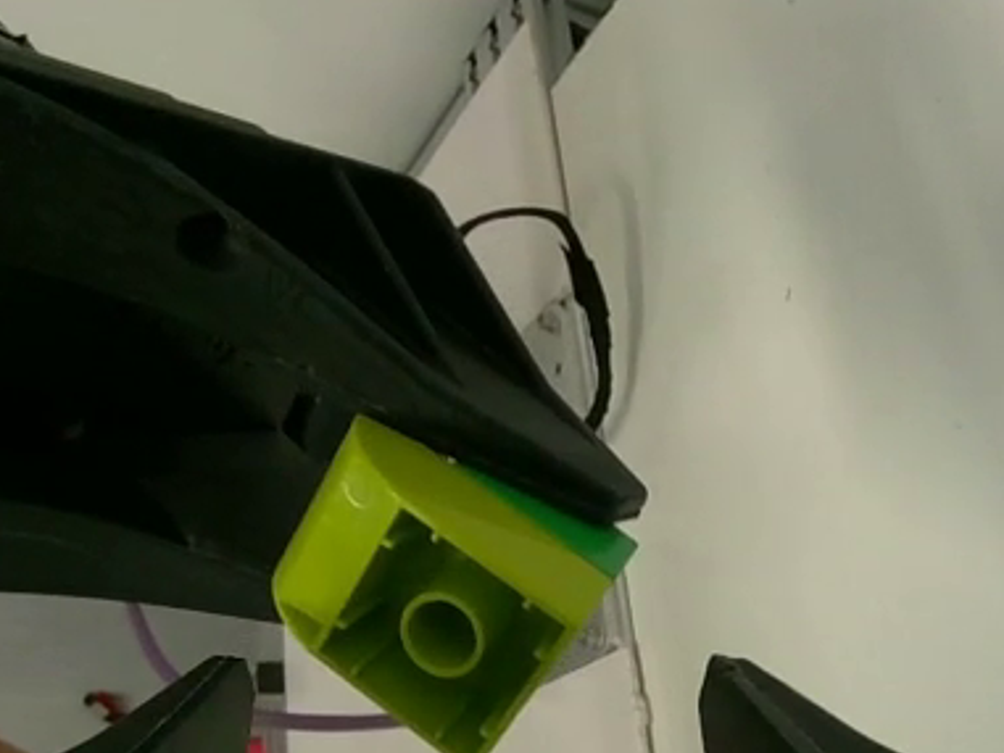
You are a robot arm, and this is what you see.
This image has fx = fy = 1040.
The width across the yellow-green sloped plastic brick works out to 4.3 centimetres.
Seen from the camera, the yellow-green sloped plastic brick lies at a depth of 15.6 centimetres.
